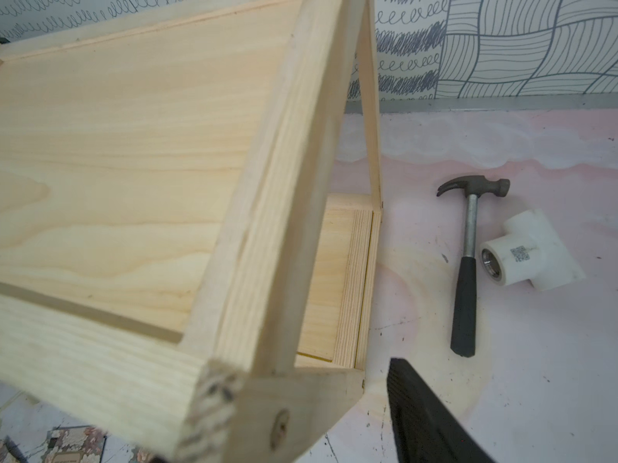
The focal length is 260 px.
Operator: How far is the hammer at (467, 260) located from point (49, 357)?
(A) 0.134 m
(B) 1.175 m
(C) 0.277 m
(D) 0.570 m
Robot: (C) 0.277 m
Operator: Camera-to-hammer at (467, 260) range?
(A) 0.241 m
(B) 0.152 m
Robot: (A) 0.241 m
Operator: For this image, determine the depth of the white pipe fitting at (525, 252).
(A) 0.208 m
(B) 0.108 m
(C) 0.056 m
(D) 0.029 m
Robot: (A) 0.208 m
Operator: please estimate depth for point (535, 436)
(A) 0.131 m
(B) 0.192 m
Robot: (B) 0.192 m
